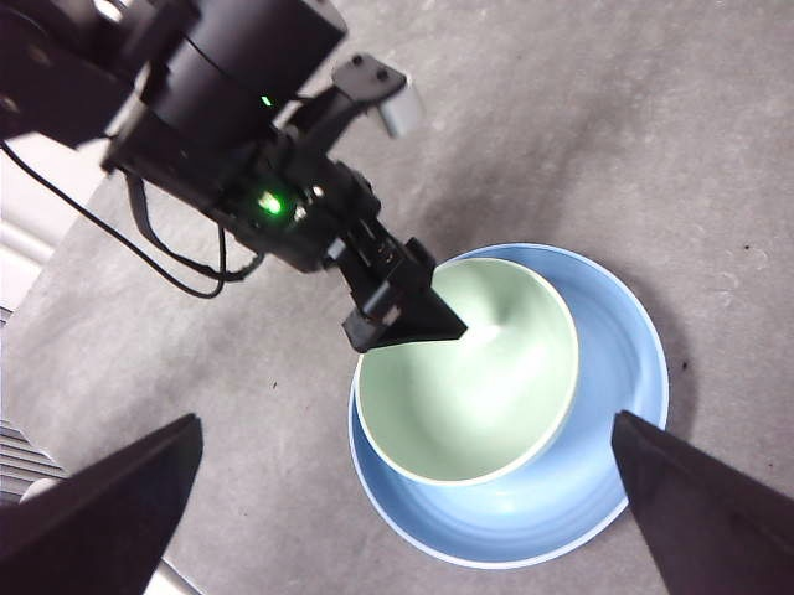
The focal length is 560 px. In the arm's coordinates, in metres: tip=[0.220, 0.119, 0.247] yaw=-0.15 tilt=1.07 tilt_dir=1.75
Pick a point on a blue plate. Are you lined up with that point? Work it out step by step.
Blue plate: pixel (519, 520)
Going straight down, the gripper lands at: (631, 576)
Offset right in the picture ≈ -0.053 m
Offset up in the picture ≈ 0.031 m
Picture right, in the arm's axes = (cos(yaw), sin(yaw)) = (cos(-0.15), sin(-0.15)) = (0.989, -0.149)
Picture up, in the arm's axes = (-sin(yaw), cos(yaw)) = (0.149, 0.989)
Move = offset right * picture right + offset up * picture up = -0.053 * (0.989, -0.149) + 0.031 * (0.149, 0.989) = (-0.048, 0.039) m
Goal = tip + move = (0.220, 0.119) + (-0.048, 0.039) = (0.172, 0.158) m
Distance to move = sqrt((-0.048)^2 + 0.039^2) = 0.062 m
Lined up (within 0.02 m)? 0.062 >= 0.02, so no
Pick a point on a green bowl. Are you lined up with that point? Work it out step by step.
Green bowl: pixel (459, 412)
Going straight down, the gripper lands at: (631, 576)
Offset right in the picture ≈ -0.083 m
Offset up in the picture ≈ 0.100 m
Picture right, in the arm's axes = (cos(yaw), sin(yaw)) = (cos(-0.15), sin(-0.15)) = (0.989, -0.149)
Picture up, in the arm's axes = (-sin(yaw), cos(yaw)) = (0.149, 0.989)
Move = offset right * picture right + offset up * picture up = -0.083 * (0.989, -0.149) + 0.100 * (0.149, 0.989) = (-0.067, 0.111) m
Goal = tip + move = (0.220, 0.119) + (-0.067, 0.111) = (0.153, 0.230) m
Distance to move = sqrt((-0.067)^2 + 0.111^2) = 0.130 m
Lined up (within 0.02 m)? 0.130 >= 0.02, so no
